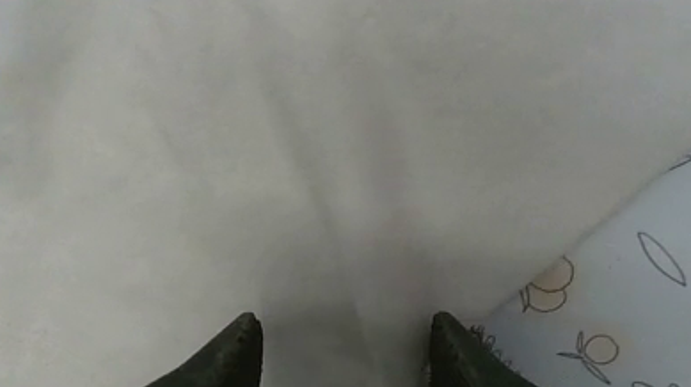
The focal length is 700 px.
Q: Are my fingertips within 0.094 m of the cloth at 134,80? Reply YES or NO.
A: YES
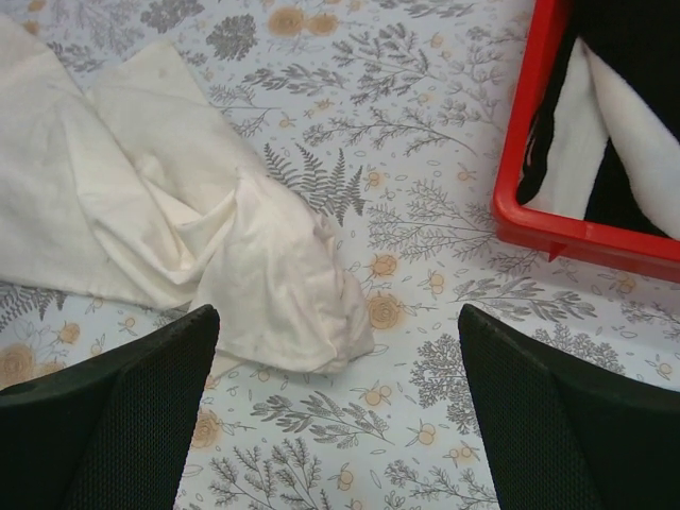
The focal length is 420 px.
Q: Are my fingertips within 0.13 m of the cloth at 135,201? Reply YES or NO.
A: NO
